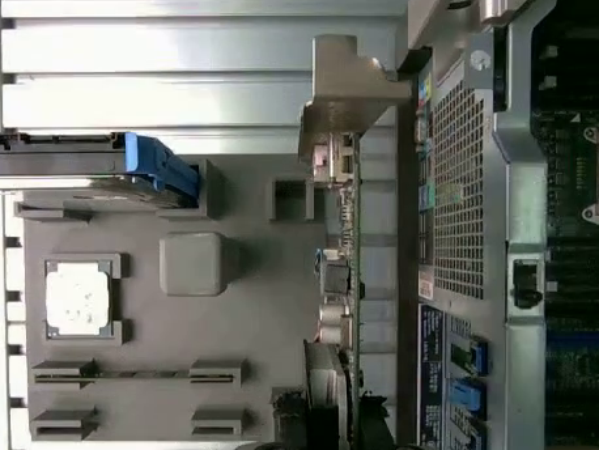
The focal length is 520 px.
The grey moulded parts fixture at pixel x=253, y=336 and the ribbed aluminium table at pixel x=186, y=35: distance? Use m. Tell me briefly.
My estimate is 0.223 m.
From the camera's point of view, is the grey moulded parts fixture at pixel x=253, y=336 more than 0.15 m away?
Yes.
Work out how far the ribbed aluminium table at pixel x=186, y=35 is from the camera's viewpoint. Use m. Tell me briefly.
0.384 m.
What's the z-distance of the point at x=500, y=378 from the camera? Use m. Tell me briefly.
Depth: 0.210 m.
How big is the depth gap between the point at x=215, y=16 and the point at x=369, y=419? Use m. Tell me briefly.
The point at x=215, y=16 is 0.249 m farther back.
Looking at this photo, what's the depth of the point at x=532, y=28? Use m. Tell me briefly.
Somewhere near 0.228 m.
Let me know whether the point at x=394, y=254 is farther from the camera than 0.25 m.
Yes.
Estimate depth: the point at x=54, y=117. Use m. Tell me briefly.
Somewhere near 0.382 m.
